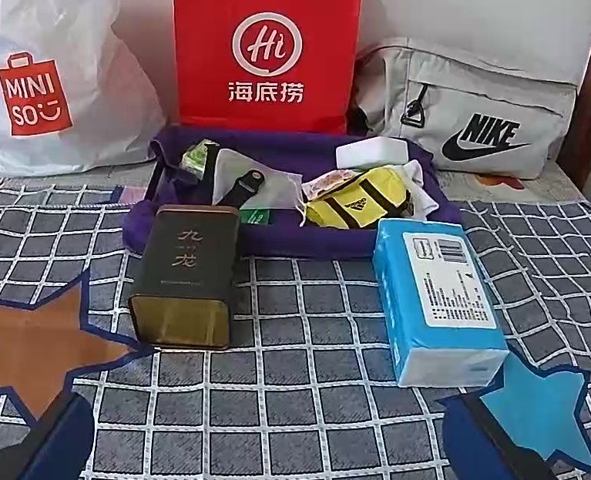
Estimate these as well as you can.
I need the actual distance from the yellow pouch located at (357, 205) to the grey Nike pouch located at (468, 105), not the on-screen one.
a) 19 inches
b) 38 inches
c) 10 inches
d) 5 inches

c) 10 inches

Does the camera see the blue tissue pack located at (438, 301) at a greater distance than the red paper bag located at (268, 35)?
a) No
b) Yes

a) No

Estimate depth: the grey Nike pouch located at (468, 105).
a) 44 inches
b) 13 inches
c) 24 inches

c) 24 inches

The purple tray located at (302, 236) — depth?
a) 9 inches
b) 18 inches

b) 18 inches

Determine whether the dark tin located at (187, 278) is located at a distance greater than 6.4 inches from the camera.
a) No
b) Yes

b) Yes

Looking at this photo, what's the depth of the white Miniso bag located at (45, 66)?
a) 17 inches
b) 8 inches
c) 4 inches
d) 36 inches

a) 17 inches

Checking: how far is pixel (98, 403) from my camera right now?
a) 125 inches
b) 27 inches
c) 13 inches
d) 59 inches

c) 13 inches

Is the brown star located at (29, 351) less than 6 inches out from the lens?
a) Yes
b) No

b) No

